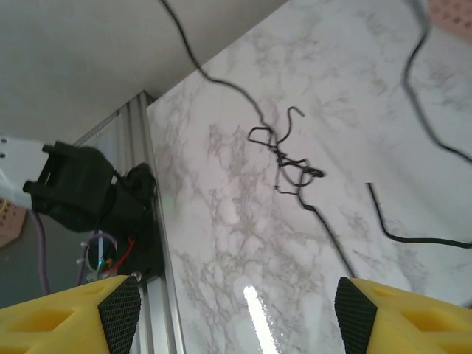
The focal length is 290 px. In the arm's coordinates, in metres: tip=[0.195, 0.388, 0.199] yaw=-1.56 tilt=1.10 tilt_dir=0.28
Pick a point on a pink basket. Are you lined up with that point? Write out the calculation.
Pink basket: pixel (451, 15)
Where the gripper would land if it went straight down: (349, 337)
Offset right in the image ≈ 0.164 m
Offset up in the image ≈ 0.279 m
Image right, in the arm's axes = (cos(yaw), sin(yaw)) = (cos(-1.56), sin(-1.56)) = (0.011, -1.000)
Image up, in the arm's axes = (-sin(yaw), cos(yaw)) = (1.000, 0.011)
Move = offset right * image right + offset up * image up = 0.164 * (0.011, -1.000) + 0.279 * (1.000, 0.011) = (0.281, -0.161) m
Target = tip + move = (0.195, 0.388) + (0.281, -0.161) = (0.476, 0.227) m
Length of the move = sqrt(0.281^2 + (-0.161)^2) = 0.324 m
Lined up (within 0.02 m)? 0.324 >= 0.02, so no
